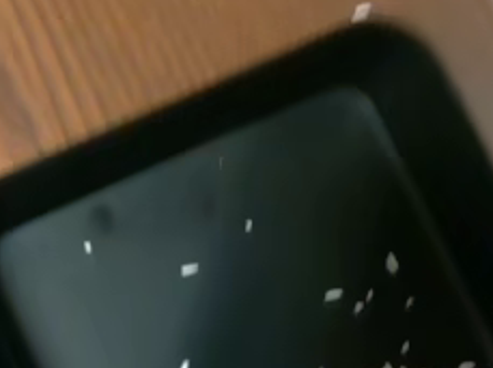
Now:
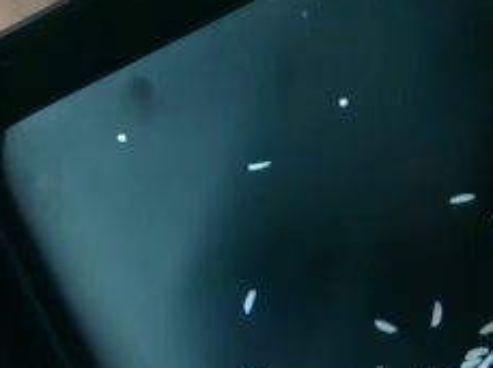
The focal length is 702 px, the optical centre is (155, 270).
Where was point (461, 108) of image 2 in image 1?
[329, 231]
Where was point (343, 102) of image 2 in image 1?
[248, 226]
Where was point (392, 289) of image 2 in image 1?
[288, 360]
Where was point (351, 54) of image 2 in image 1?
[253, 192]
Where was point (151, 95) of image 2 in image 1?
[111, 217]
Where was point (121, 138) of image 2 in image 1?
[88, 247]
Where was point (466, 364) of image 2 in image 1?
out of view
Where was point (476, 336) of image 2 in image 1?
out of view
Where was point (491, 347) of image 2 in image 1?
out of view
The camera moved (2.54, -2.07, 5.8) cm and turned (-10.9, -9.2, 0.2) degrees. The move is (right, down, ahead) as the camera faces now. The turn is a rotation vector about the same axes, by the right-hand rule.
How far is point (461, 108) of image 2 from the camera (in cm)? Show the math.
In image 1: (329, 231)
Lens distortion: small
Corrected for the turn = (329, 231) rotated by (10.9, 9.2, -0.2) degrees = (462, 87)
Disparity in y = 87 - 108 = -21 px
Pixels from centre = 87 - 270 = -183 px
Depth = (focal length · move down - pixels from centre · move ahead) / disparity = (702 · (-2.07) - (-183) · 5.8) / (-21) = (-1453.14 - (-1061.4)) / (-21) = -391.74 / (-21) = 18.7 cm
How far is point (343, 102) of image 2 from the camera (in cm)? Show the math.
In image 1: (248, 226)
Lens distortion: small
Corrected for the turn = (248, 226) rotated by (10.9, 9.2, -0.2) degrees = (371, 84)
Disparity in x = 371 - 343 = 28 px
Pixels from centre = 371 - 155 = 216 px
Depth = (focal length · move right - pixels from centre · move ahead) / disparity = (702 · 2.54 - 216 · 5.8) / 28 = (1783.08 - 1252.8) / 28 = 530.28 / 28 = 18.9 cm
